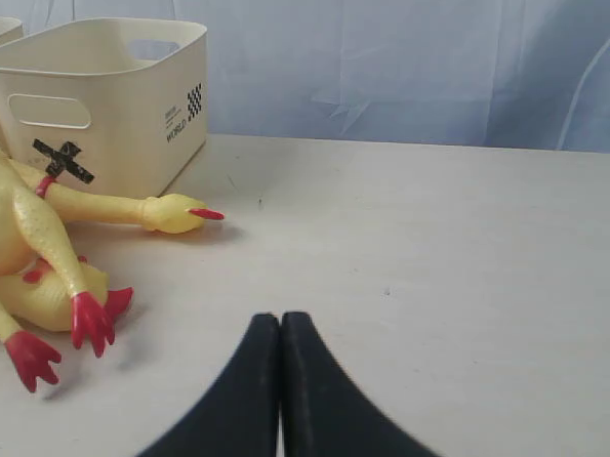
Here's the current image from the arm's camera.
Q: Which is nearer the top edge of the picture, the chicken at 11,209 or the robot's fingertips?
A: The chicken at 11,209 is closer to the top edge than the robot's fingertips.
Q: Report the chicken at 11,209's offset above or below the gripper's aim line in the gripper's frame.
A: It's 5 centimetres down.
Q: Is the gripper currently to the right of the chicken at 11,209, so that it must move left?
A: Yep
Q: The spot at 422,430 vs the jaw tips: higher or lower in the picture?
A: In the picture, the spot at 422,430 appears lower than the jaw tips.
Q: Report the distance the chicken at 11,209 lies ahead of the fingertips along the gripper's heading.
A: Looks like 24 centimetres.
